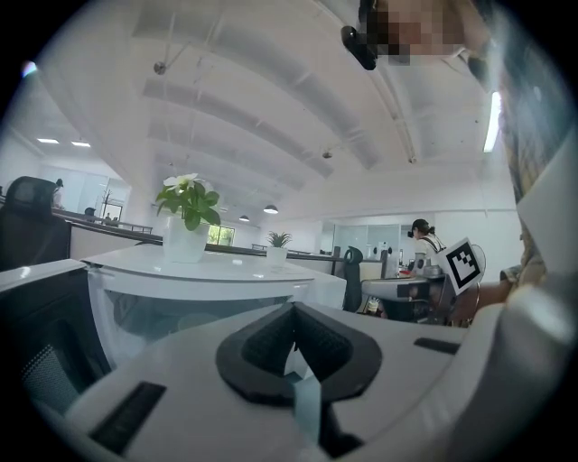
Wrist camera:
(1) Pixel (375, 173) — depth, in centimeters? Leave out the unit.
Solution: 313.0
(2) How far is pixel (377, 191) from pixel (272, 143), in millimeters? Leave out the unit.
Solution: 2875
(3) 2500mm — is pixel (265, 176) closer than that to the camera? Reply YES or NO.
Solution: NO
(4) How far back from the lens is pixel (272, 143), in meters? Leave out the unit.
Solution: 2.843
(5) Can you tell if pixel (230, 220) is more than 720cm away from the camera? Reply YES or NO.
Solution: NO
